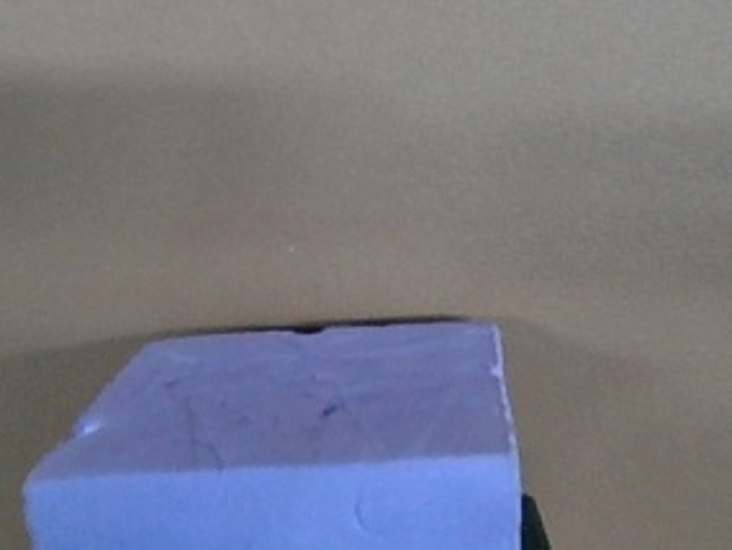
What is the depth value of the point at (258, 19)?
161 mm
What is the depth value of the point at (119, 165)?
170 mm
What is the depth value of the point at (19, 307)?
179 mm
